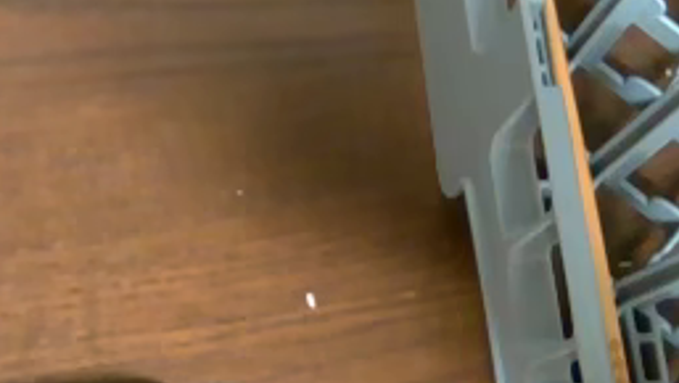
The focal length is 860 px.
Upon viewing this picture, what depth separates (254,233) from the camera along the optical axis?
0.349m

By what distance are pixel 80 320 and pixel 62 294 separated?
0.013 metres

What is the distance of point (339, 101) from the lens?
0.372 m

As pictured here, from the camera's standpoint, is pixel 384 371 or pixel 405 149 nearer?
pixel 384 371

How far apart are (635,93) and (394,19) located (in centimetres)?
10.8

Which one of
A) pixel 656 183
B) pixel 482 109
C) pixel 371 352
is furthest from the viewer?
pixel 656 183

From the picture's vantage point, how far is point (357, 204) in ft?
1.173

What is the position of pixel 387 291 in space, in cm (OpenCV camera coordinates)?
(1.9, 4.1, 34.7)

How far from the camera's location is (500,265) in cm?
29.8

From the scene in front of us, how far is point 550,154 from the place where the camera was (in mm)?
262

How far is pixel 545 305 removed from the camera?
0.270 m

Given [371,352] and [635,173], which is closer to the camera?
[371,352]

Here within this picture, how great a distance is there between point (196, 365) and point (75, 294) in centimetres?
5.6

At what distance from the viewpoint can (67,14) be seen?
371mm

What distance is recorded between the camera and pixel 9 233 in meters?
0.337

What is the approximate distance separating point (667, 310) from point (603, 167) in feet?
0.206

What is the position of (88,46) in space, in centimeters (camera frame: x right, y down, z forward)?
(-10.6, -6.0, 36.7)

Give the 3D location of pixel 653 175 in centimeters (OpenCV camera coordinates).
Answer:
(13.3, -0.6, 36.7)

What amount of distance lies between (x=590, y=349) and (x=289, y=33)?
0.658 feet

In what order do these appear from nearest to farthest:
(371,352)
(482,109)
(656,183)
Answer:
(482,109) < (371,352) < (656,183)

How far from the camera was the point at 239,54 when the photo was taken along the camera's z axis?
1.227ft

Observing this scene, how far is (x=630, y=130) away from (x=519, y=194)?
0.075m

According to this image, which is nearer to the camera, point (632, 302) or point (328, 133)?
point (632, 302)
